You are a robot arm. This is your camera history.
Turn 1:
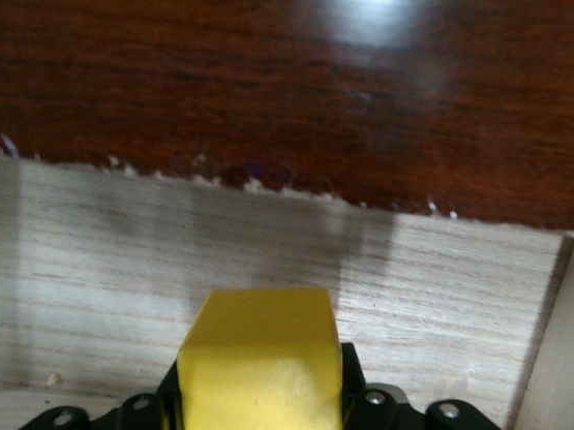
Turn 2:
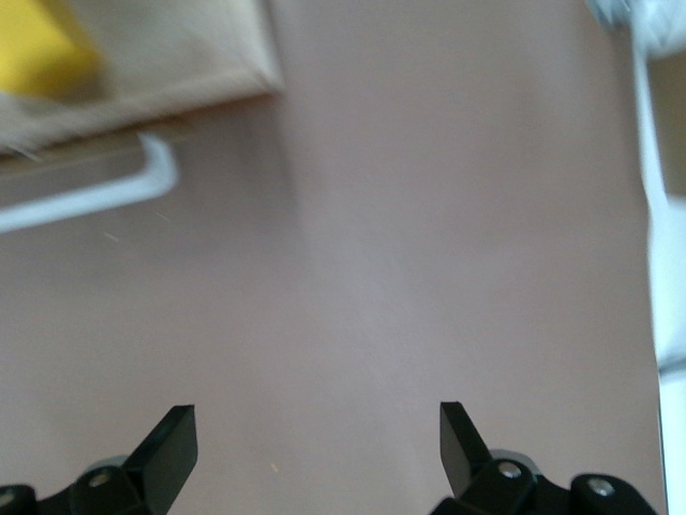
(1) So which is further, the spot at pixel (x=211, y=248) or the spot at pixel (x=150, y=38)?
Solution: the spot at pixel (x=211, y=248)
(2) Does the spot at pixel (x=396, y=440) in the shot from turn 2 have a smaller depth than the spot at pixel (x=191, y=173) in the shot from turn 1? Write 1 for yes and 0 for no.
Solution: 0
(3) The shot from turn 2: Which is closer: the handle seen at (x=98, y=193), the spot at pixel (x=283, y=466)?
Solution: the handle seen at (x=98, y=193)
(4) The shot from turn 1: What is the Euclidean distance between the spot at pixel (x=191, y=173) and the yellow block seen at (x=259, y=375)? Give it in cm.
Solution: around 6.9 cm
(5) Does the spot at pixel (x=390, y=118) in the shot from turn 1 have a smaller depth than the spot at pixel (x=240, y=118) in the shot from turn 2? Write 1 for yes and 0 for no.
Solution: 1
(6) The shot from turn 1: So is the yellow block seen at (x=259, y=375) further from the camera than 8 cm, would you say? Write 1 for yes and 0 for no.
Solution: 1
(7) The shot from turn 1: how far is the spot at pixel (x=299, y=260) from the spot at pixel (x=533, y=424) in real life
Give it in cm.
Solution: around 13.3 cm
